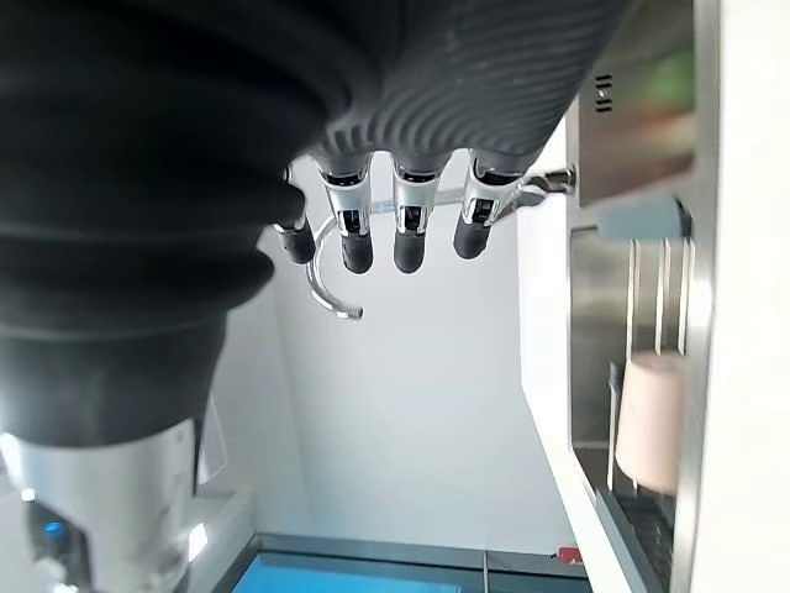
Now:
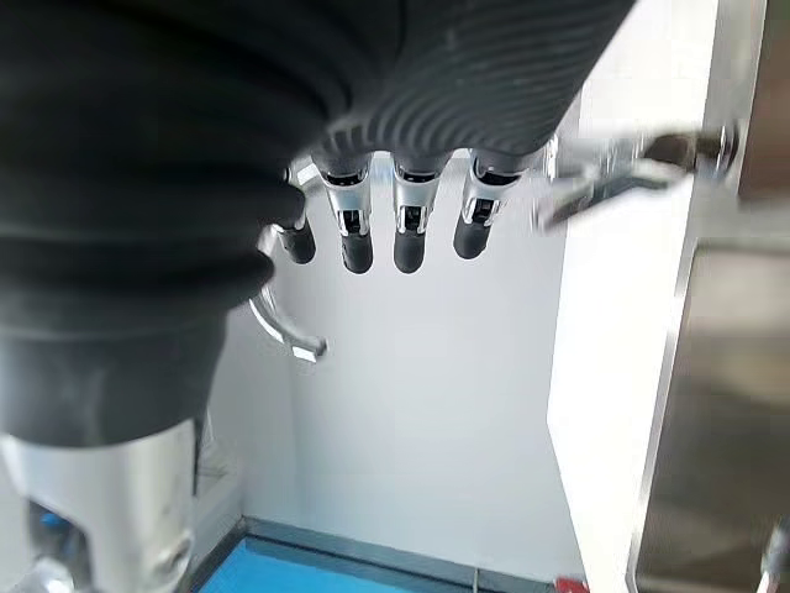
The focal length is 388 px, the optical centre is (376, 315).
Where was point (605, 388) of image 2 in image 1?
[549, 331]
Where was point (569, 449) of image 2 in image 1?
[535, 388]
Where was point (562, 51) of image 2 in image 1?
on the gripper
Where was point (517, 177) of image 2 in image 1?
on the gripper
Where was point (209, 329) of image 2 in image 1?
on the gripper
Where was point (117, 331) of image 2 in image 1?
on the gripper
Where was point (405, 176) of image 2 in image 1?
on the gripper
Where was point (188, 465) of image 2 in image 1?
on the gripper
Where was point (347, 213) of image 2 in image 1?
on the gripper
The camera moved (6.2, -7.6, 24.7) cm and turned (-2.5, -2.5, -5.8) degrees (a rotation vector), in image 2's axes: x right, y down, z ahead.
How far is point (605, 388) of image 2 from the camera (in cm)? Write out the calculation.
In image 1: (549, 331)
Lens distortion: small
Without the rotation = (549, 331) rotated by (2.5, 2.5, 5.8) degrees = (568, 333)
Parallax in y = 333 - 388 = -55 px
Pixels from centre = 333 - 315 = 18 px
Depth = (focal length · move down - pixels from centre · move ahead) / parallax = (388 · (-7.6) - 18 · 24.7) / (-55) = (-2948.8 - 444.6) / (-55) = -3393.4 / (-55) = 61.7 cm
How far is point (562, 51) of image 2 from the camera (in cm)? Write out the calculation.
In image 1: it moves with the camera, so can't triangulate
Depth by eye ≈ 7.0 cm
